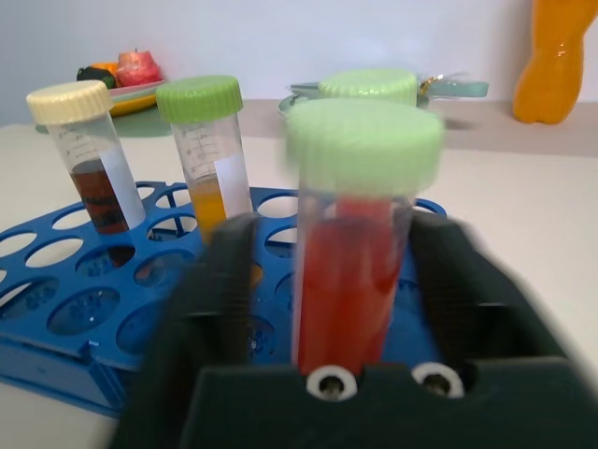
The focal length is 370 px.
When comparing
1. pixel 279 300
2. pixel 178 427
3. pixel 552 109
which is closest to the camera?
pixel 178 427

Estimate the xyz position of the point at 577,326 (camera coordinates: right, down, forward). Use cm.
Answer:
(12.7, 4.7, 16.7)

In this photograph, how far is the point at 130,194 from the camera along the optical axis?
191 millimetres

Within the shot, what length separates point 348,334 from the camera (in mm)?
103

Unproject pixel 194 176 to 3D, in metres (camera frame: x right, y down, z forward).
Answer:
(-0.044, -0.020, 0.158)

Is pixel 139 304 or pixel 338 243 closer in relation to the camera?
pixel 338 243

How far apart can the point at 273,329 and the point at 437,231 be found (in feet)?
0.218

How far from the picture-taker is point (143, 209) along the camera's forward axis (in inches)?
8.01

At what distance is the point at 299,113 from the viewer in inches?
3.53

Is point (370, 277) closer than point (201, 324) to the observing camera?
No

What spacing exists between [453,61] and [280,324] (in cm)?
48.5

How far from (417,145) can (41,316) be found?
15.0cm

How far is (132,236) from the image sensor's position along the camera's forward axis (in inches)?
7.40

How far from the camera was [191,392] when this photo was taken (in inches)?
2.65

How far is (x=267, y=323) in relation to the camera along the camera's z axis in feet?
0.433

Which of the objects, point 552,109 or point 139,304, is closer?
point 139,304

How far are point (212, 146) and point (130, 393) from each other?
10.6 centimetres

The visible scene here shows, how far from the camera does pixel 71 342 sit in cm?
12.9

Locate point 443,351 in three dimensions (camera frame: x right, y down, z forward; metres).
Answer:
(0.032, 0.028, 0.082)

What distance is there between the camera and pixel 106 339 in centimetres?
12.9

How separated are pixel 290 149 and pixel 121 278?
11.1cm

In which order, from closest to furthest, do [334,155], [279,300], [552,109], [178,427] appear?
[178,427] < [334,155] < [279,300] < [552,109]
